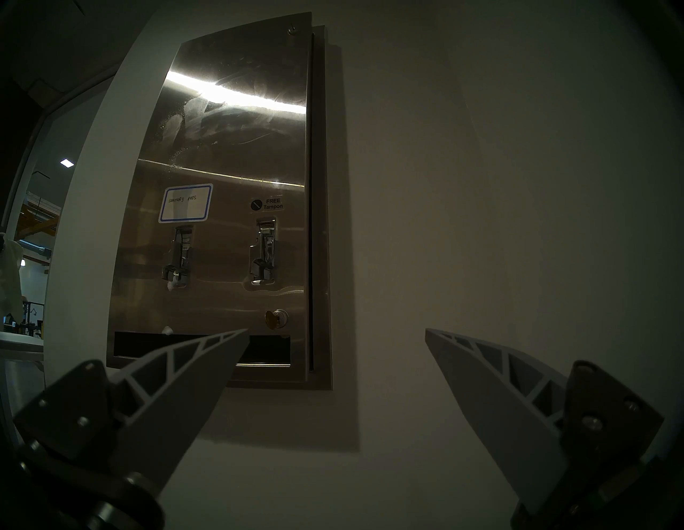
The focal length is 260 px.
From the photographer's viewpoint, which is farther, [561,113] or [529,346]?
[561,113]

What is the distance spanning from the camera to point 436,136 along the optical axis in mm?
408

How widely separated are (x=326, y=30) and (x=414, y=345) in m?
0.656

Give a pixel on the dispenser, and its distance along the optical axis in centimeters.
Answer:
[236, 147], 37.3 centimeters

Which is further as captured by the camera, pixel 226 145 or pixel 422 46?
pixel 422 46

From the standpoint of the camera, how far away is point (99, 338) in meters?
0.381

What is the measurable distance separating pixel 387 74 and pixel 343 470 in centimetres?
64.5

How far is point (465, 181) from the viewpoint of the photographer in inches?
15.10

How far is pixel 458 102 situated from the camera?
0.422 m

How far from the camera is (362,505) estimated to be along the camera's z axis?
0.286 meters

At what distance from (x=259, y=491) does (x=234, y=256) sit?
319 millimetres

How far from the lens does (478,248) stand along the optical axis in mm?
356

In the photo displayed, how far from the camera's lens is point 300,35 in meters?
0.425

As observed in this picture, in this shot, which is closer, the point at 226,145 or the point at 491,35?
the point at 226,145

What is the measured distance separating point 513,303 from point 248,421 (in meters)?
0.393

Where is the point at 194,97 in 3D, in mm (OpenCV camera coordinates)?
(-255, -294, 414)

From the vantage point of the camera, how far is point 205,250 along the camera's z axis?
33.9 cm

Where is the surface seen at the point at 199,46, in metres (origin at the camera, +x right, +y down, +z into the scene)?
(-0.290, -0.457, 0.458)
